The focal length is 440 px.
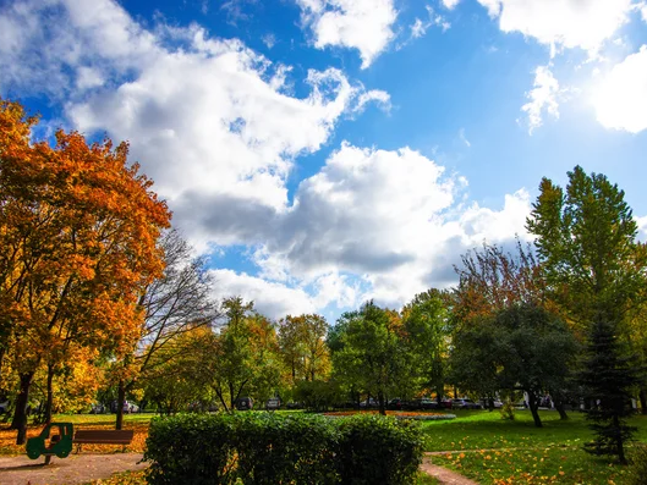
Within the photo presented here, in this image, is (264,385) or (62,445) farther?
(264,385)

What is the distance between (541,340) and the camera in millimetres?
21786

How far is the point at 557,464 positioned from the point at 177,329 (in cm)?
2029

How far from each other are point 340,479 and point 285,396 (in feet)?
137

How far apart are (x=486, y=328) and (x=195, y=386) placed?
16.0 metres

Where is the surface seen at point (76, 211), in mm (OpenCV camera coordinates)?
(-8344, -1030, 15099)

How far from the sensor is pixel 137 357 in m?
23.1

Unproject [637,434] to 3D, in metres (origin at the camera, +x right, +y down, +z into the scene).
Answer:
(12.92, 7.89, 17.48)

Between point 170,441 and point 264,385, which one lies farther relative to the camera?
point 264,385

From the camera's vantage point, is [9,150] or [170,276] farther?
[170,276]

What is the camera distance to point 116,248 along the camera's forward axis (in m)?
16.5

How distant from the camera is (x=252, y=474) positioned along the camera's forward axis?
6.77 metres

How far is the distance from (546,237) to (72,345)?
105 ft

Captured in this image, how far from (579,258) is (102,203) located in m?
30.6

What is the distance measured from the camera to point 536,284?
3392 cm

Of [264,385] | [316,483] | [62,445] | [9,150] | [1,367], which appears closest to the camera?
[316,483]

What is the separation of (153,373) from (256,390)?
11.5 m

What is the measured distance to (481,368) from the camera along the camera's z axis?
22.3 meters

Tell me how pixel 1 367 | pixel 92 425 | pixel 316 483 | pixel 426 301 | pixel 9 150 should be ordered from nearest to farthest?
pixel 316 483 < pixel 9 150 < pixel 1 367 < pixel 92 425 < pixel 426 301

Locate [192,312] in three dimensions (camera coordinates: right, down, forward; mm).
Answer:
(-7138, 3826, 24193)

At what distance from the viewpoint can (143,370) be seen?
75.3 feet

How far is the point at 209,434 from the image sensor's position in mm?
6741

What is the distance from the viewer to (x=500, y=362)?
2224cm
